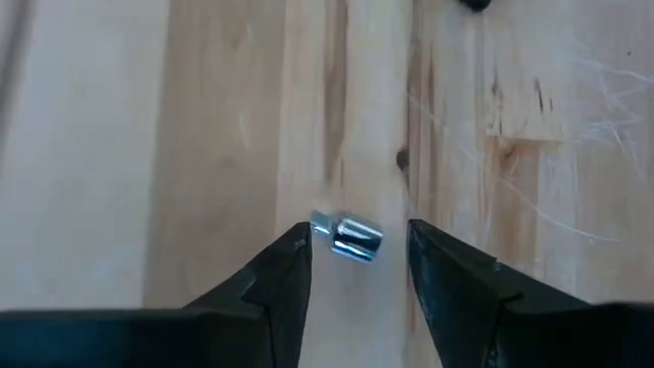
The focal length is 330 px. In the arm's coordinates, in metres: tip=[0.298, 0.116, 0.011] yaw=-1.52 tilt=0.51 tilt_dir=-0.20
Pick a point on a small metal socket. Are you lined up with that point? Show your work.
Small metal socket: pixel (355, 235)
Going straight down, the gripper lands at: (352, 237)
Gap right in the picture: about 0.001 m
Gap up in the picture: about 0.000 m
Picture right, in the arm's axes = (cos(yaw), sin(yaw)) = (cos(-1.52), sin(-1.52)) = (0.051, -0.999)
Picture up, in the arm's axes = (-sin(yaw), cos(yaw)) = (0.999, 0.051)
Move = gap right * picture right + gap up * picture up = 0.001 * (0.051, -0.999) + 0.000 * (0.999, 0.051) = (0.000, -0.001) m
Target = tip + move = (0.298, 0.116) + (0.000, -0.001) = (0.298, 0.115) m
Length of the move = sqrt(0.000^2 + (-0.001)^2) = 0.001 m
Lined up (within 0.02 m)? 0.001 < 0.02, so yes
